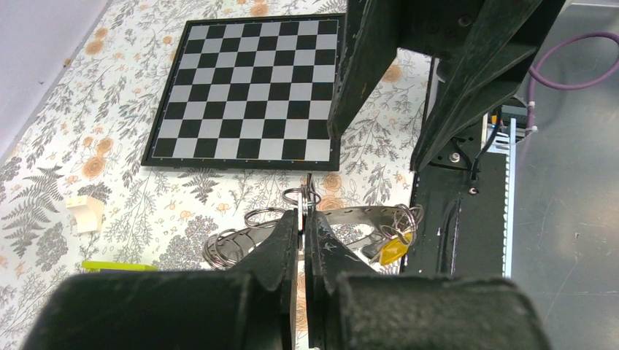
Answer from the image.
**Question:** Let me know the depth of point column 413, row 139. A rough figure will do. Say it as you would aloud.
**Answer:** Four hundred eighty-one millimetres.

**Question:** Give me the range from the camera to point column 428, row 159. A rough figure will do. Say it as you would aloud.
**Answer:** One hundred forty-two millimetres.

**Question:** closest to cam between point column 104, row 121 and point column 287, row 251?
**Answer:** Point column 287, row 251.

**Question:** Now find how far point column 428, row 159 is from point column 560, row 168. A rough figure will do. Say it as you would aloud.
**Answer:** Four hundred eighteen millimetres.

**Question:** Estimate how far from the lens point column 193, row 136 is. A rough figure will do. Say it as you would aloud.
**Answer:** Five hundred eight millimetres.

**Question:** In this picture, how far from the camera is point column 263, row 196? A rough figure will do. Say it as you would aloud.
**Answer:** Four hundred seventy-four millimetres.

